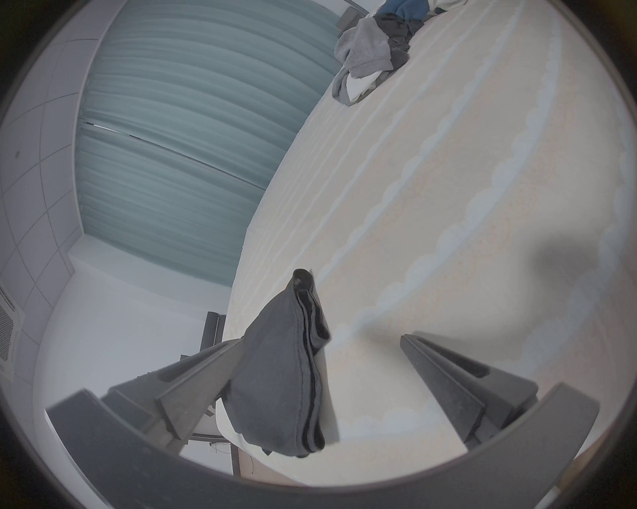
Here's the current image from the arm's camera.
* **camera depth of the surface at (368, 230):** 16 cm
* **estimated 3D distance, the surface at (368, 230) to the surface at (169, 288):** 265 cm
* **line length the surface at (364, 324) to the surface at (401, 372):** 5 cm
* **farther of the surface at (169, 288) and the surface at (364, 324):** the surface at (169, 288)
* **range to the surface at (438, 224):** 10 cm
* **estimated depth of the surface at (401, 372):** 9 cm
